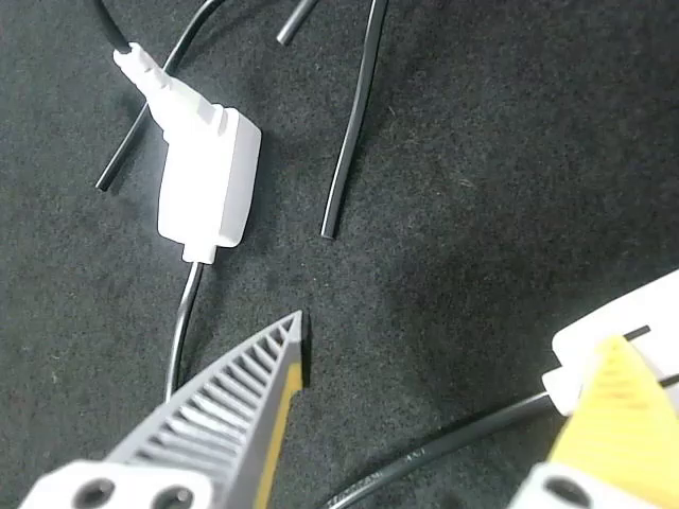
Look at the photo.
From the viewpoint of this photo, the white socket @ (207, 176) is 8 in away.
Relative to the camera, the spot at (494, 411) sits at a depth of 6 in.
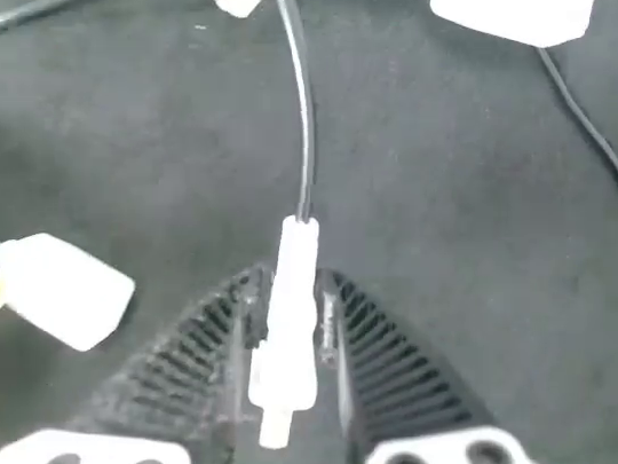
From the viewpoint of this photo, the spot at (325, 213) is 9 in away.
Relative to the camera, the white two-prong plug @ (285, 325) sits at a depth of 5 in.
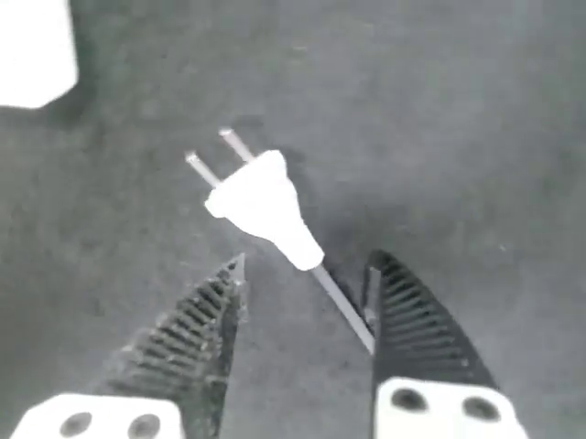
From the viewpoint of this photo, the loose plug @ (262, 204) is 5 in away.
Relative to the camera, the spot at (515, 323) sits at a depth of 6 in.
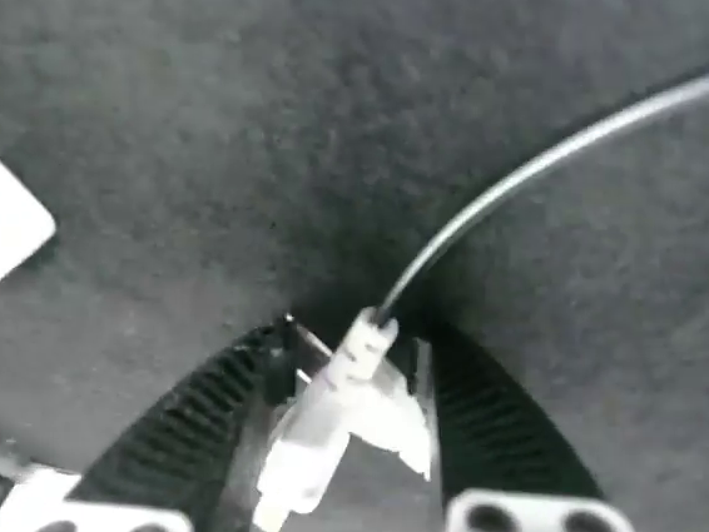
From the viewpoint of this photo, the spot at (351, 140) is 3 in away.
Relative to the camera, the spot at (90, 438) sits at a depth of 8 in.
